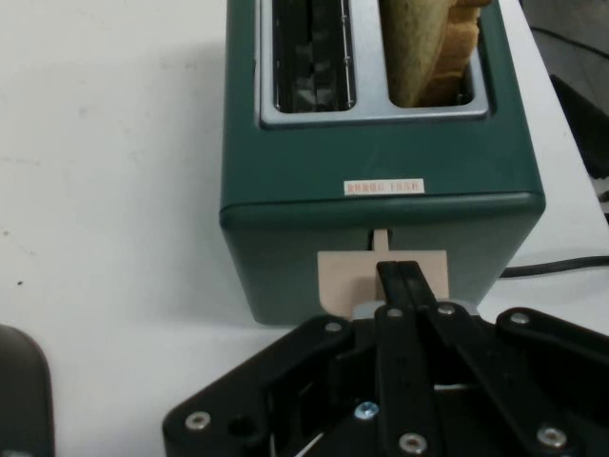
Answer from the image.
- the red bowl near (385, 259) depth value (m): No red bowl visible
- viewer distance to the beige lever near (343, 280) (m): 0.215
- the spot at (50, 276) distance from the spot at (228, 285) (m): 0.116
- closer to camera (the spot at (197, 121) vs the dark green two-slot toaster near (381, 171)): dark green two-slot toaster near (381, 171)
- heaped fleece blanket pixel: Not in frame
